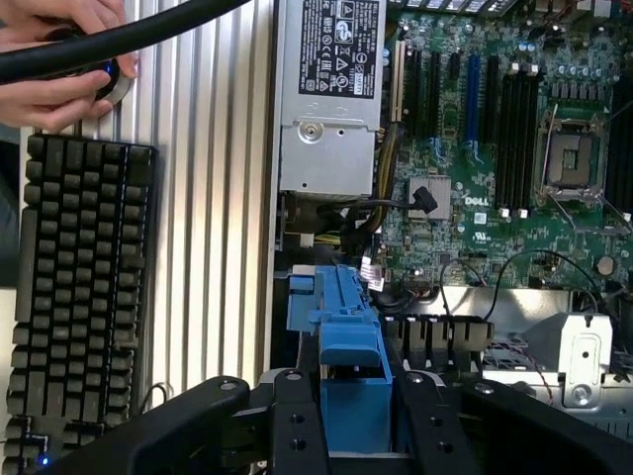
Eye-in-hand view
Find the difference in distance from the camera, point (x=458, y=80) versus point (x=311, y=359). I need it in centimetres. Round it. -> About 28 centimeters.
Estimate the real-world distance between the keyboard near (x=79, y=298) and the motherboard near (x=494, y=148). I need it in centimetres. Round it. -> About 46 centimeters.
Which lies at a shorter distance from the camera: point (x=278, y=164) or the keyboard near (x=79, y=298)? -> Point (x=278, y=164).
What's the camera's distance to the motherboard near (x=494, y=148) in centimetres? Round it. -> About 42 centimeters.
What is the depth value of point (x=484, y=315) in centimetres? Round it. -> About 44 centimeters.
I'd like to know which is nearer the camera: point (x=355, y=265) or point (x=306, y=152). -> Point (x=306, y=152).
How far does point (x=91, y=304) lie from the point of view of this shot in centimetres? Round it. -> About 39 centimeters.
